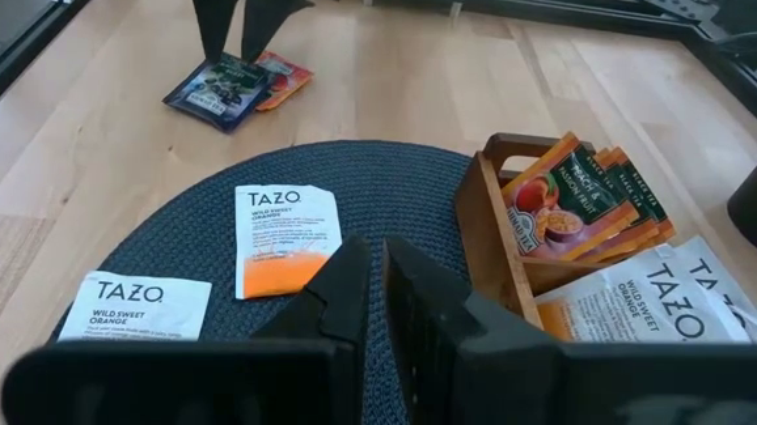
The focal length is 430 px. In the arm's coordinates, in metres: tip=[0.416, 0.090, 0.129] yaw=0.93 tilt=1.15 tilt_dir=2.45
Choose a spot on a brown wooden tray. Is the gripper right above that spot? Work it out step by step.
Brown wooden tray: at (497, 234)
Spot straight below the gripper: (330, 422)
Error right in the picture ≈ 0.089 m
Error up in the picture ≈ 0.086 m
Picture right, in the arm's axes = (cos(yaw), sin(yaw)) = (cos(0.93), sin(0.93)) = (0.598, 0.802)
Picture up, in the arm's axes = (-sin(yaw), cos(yaw)) = (-0.802, 0.598)
Move = error right × picture right + error up × picture up = 0.089 × (0.598, 0.802) + 0.086 × (-0.802, 0.598) = (-0.016, 0.123) m
Target = tip + move = (0.416, 0.090) + (-0.016, 0.123) = (0.400, 0.213) m
Distance to move = √((-0.016)² + 0.123²) = 0.124 m
Lined up (within 0.02 m)? 0.124 ≥ 0.02, so no
